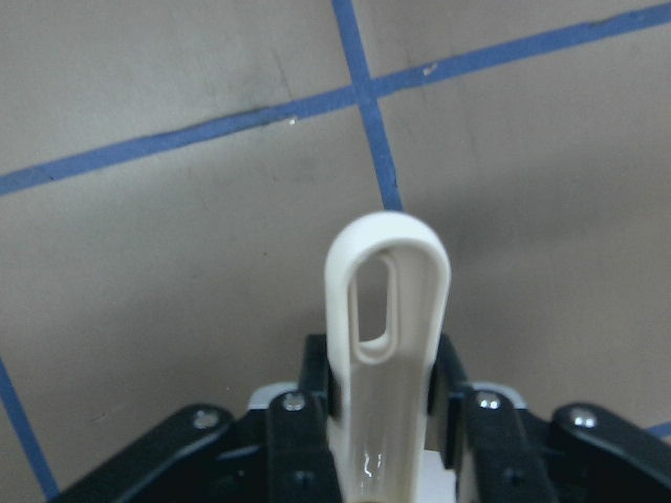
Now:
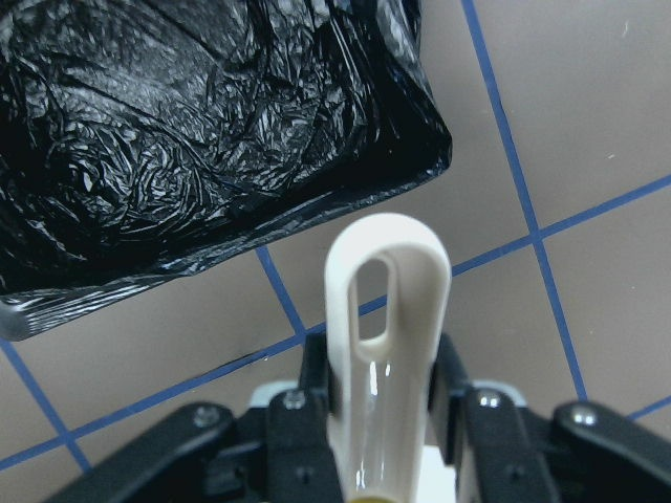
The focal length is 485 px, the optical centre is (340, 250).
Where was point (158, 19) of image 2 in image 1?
out of view
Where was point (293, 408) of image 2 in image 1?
on the gripper
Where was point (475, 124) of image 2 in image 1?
out of view
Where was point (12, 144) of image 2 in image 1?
out of view
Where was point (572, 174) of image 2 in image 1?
out of view
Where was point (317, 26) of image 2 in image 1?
out of view
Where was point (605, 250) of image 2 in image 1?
out of view
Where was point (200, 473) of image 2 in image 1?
on the gripper
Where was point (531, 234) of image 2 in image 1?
out of view
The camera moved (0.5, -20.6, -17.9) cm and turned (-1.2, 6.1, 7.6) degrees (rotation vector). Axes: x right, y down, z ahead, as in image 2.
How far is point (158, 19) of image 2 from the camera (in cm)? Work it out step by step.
Same point in image 1: out of view, so can't triangulate
Depth by eye: about 38.8 cm
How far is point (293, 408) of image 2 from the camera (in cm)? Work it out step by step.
Same point in image 1: it moves with the camera, so can't triangulate
Depth by eye: about 10.7 cm
